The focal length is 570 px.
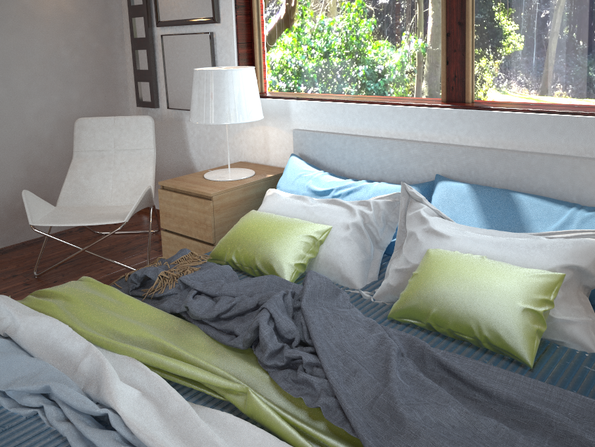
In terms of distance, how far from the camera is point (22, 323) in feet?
6.17

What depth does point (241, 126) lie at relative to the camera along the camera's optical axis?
346cm

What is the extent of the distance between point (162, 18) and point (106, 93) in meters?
0.74

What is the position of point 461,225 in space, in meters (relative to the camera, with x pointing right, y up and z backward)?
(0.60, 0.00, -2.14)

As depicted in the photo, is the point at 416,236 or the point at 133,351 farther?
the point at 416,236

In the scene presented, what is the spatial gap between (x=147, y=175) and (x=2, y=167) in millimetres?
943

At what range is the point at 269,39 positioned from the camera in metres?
3.32

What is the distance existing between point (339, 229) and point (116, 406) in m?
1.14

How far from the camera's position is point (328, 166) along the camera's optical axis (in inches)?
120

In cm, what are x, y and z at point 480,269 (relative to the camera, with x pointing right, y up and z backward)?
(57, -14, -185)

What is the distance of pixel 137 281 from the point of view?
226cm

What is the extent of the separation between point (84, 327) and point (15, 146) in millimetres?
2264

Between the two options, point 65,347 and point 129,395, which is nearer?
point 129,395

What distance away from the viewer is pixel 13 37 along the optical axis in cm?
348

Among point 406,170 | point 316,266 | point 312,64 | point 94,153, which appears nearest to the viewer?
point 316,266

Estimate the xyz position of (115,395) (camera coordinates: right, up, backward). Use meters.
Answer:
(-0.44, -0.41, -1.50)

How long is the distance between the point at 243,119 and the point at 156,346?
4.76 feet

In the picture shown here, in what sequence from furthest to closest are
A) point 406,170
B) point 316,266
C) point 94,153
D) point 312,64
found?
1. point 94,153
2. point 312,64
3. point 406,170
4. point 316,266

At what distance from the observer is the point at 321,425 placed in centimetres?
142

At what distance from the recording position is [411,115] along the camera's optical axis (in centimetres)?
268

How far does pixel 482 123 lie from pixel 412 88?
1.53 ft

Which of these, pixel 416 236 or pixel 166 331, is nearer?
pixel 166 331

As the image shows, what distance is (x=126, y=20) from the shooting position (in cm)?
398
